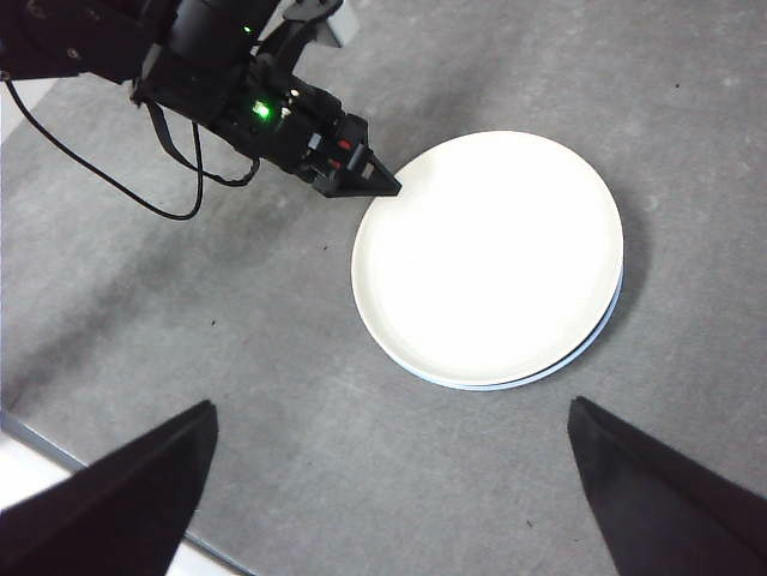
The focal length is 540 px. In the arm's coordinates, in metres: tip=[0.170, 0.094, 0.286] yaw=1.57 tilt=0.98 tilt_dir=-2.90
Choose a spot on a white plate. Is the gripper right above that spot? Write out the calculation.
White plate: at (485, 258)
Spot straight below the gripper: (531, 556)
Error right in the picture ≈ -0.006 m
Error up in the picture ≈ 0.212 m
Picture right, in the arm's axes = (cos(yaw), sin(yaw)) = (cos(1.57), sin(1.57)) = (0.001, 1.000)
Picture up, in the arm's axes = (-sin(yaw), cos(yaw)) = (-1.000, 0.001)
Move = error right · picture right + error up · picture up = -0.006 · (0.001, 1.000) + 0.212 · (-1.000, 0.001) = (-0.212, -0.006) m
Goal = tip + move = (0.170, 0.094) + (-0.212, -0.006) = (-0.042, 0.088) m
Distance to move = √((-0.212)² + (-0.006)²) = 0.212 m
Lined up (within 0.02 m)? 0.212 ≥ 0.02, so no
